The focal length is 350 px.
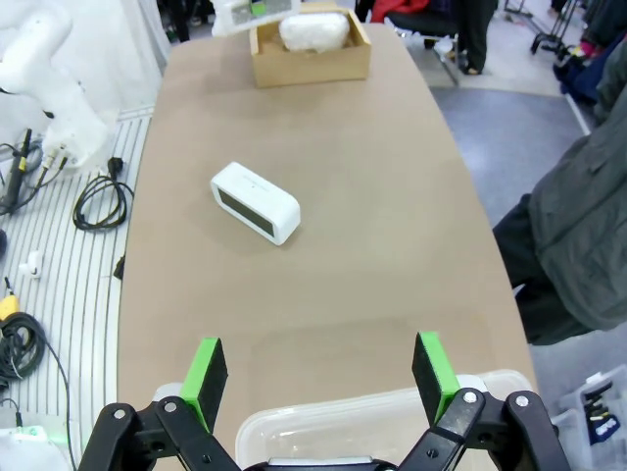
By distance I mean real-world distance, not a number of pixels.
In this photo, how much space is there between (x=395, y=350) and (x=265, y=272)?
0.214m

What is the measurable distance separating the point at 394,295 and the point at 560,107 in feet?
8.609

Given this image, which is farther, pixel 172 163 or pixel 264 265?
pixel 172 163

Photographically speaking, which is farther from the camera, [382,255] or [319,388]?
[382,255]

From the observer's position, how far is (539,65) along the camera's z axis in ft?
7.754

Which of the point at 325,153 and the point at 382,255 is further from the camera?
the point at 325,153

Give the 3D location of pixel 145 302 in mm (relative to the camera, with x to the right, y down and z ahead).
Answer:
(-251, 89, 489)

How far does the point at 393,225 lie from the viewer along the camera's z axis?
1.797 ft

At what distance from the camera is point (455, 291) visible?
1.622 ft

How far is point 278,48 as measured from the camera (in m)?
0.770

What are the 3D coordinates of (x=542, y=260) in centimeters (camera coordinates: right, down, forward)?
(48.6, 3.8, 65.5)

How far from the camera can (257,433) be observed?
32.7cm

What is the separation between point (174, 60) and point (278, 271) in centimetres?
64.5

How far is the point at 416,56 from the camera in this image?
7.345 ft

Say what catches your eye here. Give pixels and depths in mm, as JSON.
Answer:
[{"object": "clock", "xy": [255, 202], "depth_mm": 482}]

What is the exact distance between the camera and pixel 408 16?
175.2cm

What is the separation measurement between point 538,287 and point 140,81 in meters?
2.074

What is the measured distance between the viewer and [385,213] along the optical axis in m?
0.558
